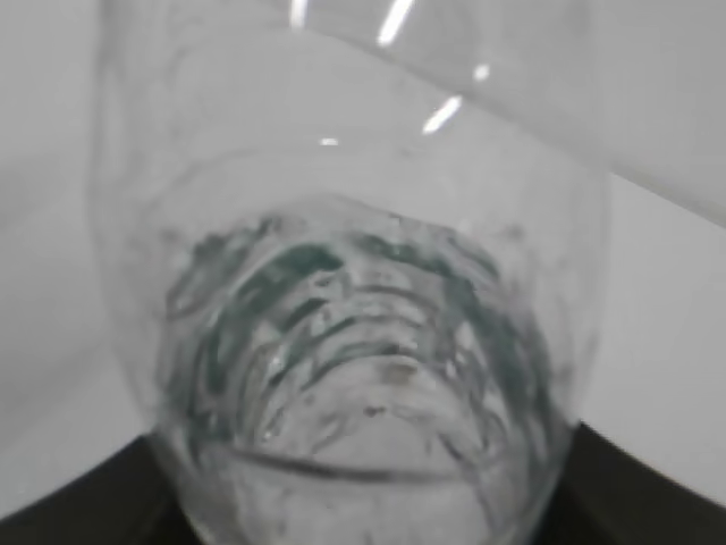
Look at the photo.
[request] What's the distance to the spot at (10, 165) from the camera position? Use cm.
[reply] 34.1
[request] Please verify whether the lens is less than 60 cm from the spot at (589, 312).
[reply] Yes
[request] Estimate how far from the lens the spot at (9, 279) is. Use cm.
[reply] 28.6
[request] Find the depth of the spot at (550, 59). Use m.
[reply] 0.436
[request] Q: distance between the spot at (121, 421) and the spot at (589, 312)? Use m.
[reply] 0.274
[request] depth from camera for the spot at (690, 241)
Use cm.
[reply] 42.9
